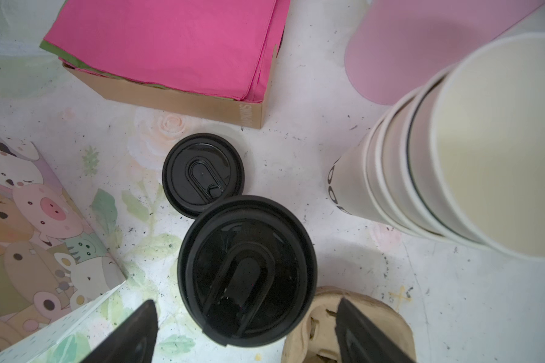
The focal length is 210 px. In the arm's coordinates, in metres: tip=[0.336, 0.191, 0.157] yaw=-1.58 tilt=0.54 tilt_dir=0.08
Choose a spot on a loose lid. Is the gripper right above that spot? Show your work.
Loose lid: at (203, 174)
Where the gripper would land: (250, 288)
Gap right in the picture ≈ -0.054 m
Gap up in the picture ≈ 0.076 m
Picture right, in the arm's axes = (cos(yaw), sin(yaw)) = (cos(-1.58), sin(-1.58)) = (-0.009, -1.000)
Picture up, in the arm's axes = (-sin(yaw), cos(yaw)) = (1.000, -0.009)
Move = gap right × picture right + gap up × picture up = -0.054 × (-0.009, -1.000) + 0.076 × (1.000, -0.009) = (0.076, 0.053) m
Goal = tip + move = (0.336, 0.191) + (0.076, 0.053) = (0.412, 0.244) m
Length of the move = √(0.076² + 0.053²) = 0.093 m
Lined up (within 0.02 m)? 0.093 ≥ 0.02, so no
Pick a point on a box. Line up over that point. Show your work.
Box: at (181, 101)
Where the gripper would land: (250, 288)
Gap right in the picture ≈ -0.081 m
Gap up in the picture ≈ 0.151 m
Picture right, in the arm's axes = (cos(yaw), sin(yaw)) = (cos(-1.58), sin(-1.58)) = (-0.009, -1.000)
Picture up, in the arm's axes = (-sin(yaw), cos(yaw)) = (1.000, -0.009)
Move = gap right × picture right + gap up × picture up = -0.081 × (-0.009, -1.000) + 0.151 × (1.000, -0.009) = (0.152, 0.080) m
Goal = tip + move = (0.336, 0.191) + (0.152, 0.080) = (0.488, 0.271) m
Length of the move = √(0.152² + 0.080²) = 0.172 m
Lined up before the move (within 0.02 m)? 0.172 ≥ 0.02, so no
